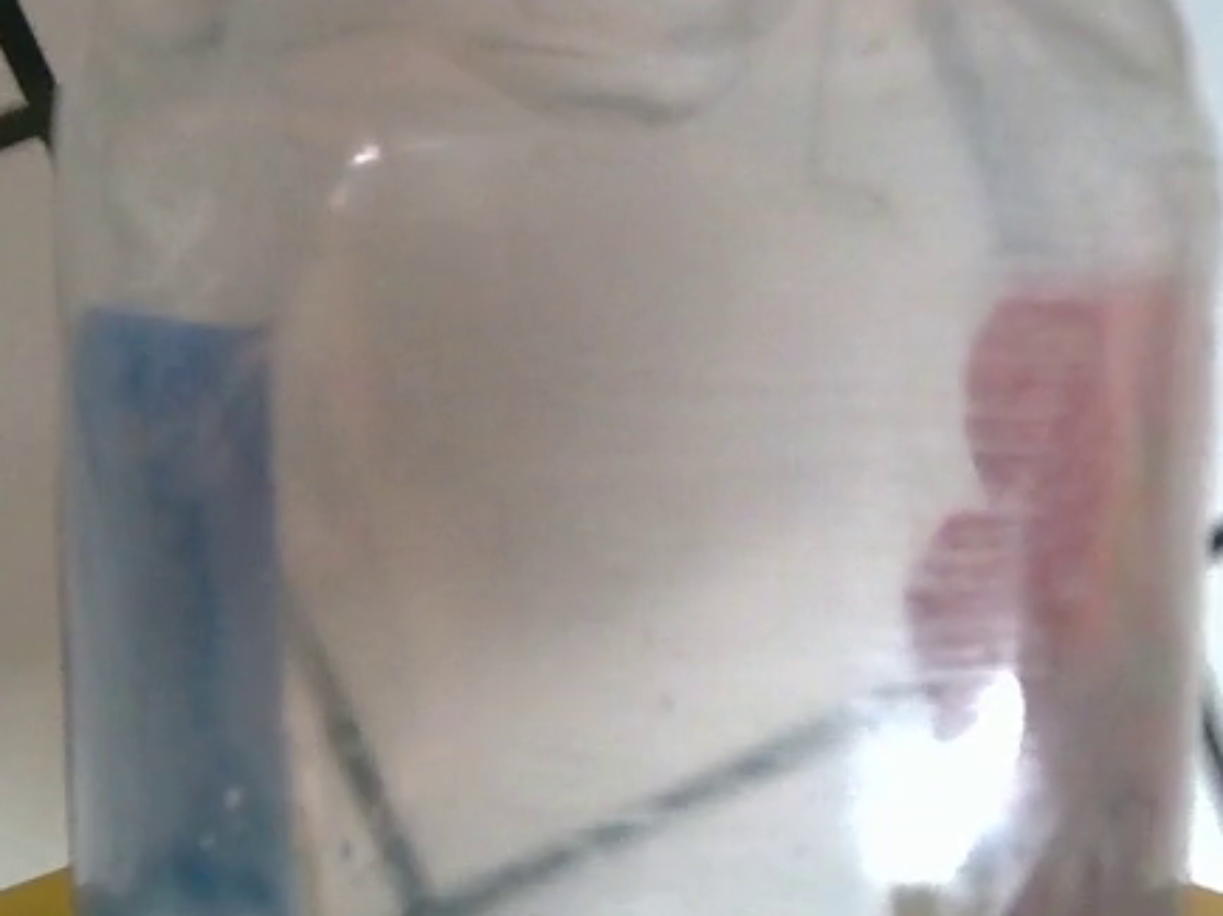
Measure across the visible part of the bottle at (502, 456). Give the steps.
Real span ≈ 13.7 cm
Opposite edges: (69, 456), (1201, 456)
Apparent span = 1201 − 69 = 1132 px
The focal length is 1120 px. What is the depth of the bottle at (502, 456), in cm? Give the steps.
Depth = focal length × real span / apparent span = 1120 × 13.7 / 1132 = 13.6 cm
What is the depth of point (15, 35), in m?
0.118
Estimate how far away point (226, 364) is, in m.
0.123
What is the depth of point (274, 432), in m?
0.124
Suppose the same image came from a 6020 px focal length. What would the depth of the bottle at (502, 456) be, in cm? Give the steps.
Depth = focal length × real span / apparent span = 6020 × 13.7 / 1132 = 72.9 cm
